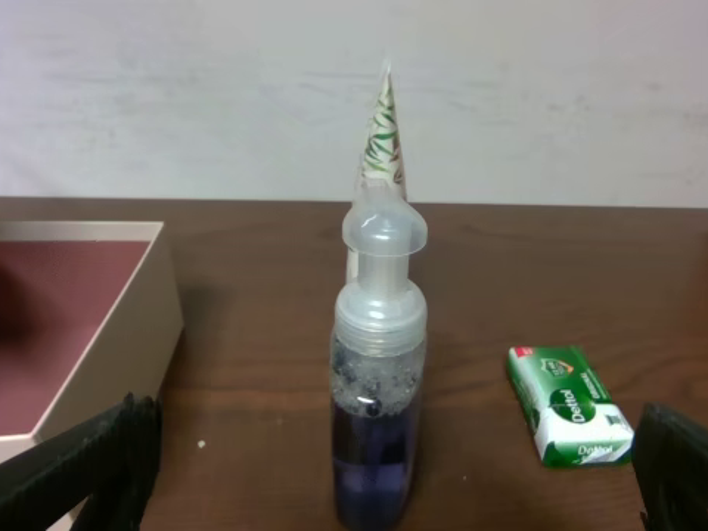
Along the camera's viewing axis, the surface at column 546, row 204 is 62.9 centimeters out.
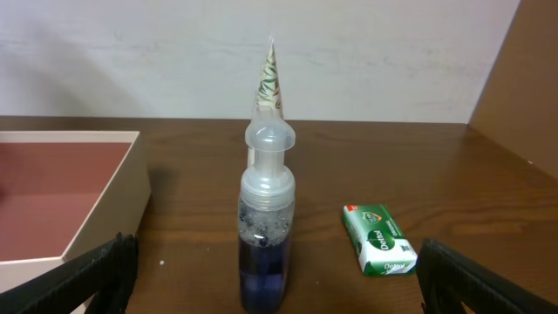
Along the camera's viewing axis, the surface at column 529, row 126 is 53.4 centimeters out.
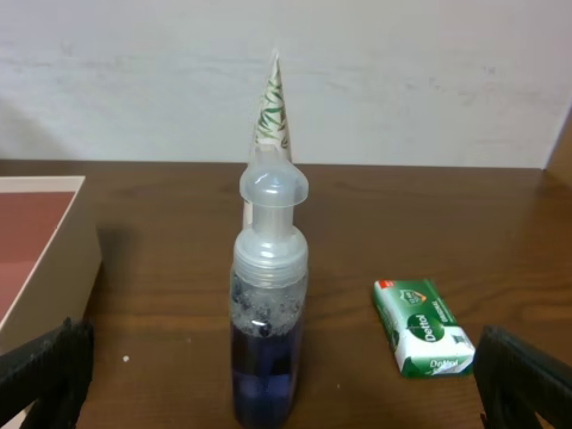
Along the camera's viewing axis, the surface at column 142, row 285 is 35.8 centimeters out.
